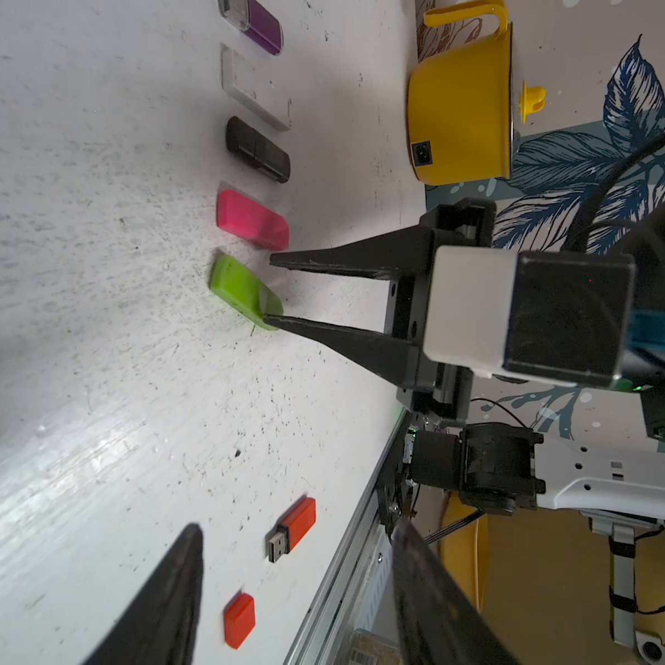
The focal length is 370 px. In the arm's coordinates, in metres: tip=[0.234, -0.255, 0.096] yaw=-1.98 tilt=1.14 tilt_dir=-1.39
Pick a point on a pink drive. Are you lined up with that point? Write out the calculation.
Pink drive: pixel (249, 220)
Where the gripper would land if lowered straight down: (99, 482)
Gap right in the image ≈ 0.071 m
Gap up in the image ≈ 0.108 m
Image right, in the arm's axes = (cos(yaw), sin(yaw)) = (cos(-1.98), sin(-1.98)) = (-0.398, -0.917)
Image up, in the arm's axes = (-sin(yaw), cos(yaw)) = (0.917, -0.398)
Move = gap right * image right + gap up * image up = 0.071 * (-0.398, -0.917) + 0.108 * (0.917, -0.398) = (0.071, -0.108) m
Goal = tip + move = (0.234, -0.255) + (0.071, -0.108) = (0.305, -0.363) m
Distance to move = sqrt(0.071^2 + (-0.108)^2) = 0.129 m
Lined up (within 0.02 m)? 0.129 >= 0.02, so no
